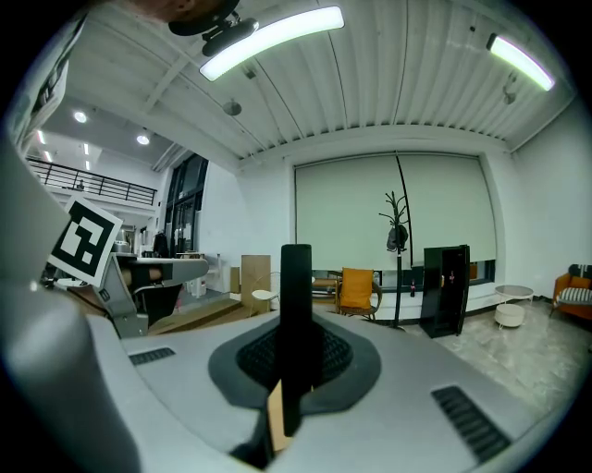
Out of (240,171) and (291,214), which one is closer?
(291,214)

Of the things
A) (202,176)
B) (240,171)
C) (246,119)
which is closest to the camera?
(246,119)

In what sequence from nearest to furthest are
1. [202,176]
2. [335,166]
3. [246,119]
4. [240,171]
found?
[246,119]
[335,166]
[240,171]
[202,176]

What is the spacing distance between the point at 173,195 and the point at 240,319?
5.80m

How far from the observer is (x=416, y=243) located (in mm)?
1643

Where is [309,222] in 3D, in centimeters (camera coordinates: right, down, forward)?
(18.9, -28.9, 223.7)

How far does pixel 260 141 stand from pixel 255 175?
625 mm

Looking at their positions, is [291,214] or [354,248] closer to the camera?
[354,248]

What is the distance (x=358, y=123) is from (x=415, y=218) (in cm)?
167.8

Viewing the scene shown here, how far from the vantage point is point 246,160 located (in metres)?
2.47

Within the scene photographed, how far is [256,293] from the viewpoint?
1882mm

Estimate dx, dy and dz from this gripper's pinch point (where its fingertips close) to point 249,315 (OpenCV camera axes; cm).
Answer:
(-72.4, 109.0, 179.4)

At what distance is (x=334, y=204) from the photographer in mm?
2112

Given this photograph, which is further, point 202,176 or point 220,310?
point 202,176

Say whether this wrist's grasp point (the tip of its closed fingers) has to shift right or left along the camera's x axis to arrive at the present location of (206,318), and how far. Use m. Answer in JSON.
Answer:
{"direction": "left", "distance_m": 1.218}

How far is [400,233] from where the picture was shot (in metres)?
1.41

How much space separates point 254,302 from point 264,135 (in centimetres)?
279.1

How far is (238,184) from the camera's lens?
2630 millimetres

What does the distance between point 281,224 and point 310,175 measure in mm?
1002

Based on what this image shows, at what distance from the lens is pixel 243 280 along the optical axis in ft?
7.70

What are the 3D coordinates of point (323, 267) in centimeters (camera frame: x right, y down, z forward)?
(39.3, 42.3, 210.3)

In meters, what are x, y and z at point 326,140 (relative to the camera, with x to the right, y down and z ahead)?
(0.459, -1.560, 1.899)

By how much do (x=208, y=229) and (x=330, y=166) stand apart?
112.71 inches

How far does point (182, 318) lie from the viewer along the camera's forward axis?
1.36 m

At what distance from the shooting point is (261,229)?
2.34 m

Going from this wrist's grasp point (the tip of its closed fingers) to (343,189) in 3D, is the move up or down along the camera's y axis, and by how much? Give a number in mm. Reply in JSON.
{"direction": "up", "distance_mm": 846}

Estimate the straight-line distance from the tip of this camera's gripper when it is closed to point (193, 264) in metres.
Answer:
0.15
